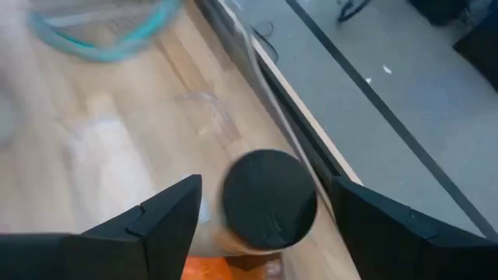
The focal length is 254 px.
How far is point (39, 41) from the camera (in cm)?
25.7
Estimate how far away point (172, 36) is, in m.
0.285
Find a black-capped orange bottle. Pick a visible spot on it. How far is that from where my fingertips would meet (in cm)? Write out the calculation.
Where the fingertips would meet: pixel (271, 184), depth ≈ 10.9 cm
Black-capped orange bottle: pixel (267, 204), depth ≈ 10.8 cm
Ahead = object depth - fingertip depth = 10.8 - 10.9 = -0.1 cm
Right of the fingertips ≈ -0.2 cm
Down from the fingertips ≈ 0.8 cm
Distance = √(ahead² + right² + down²) = √((-0.1)² + (-0.2)² + 0.8²) = 0.8 cm
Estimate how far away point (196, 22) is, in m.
0.300
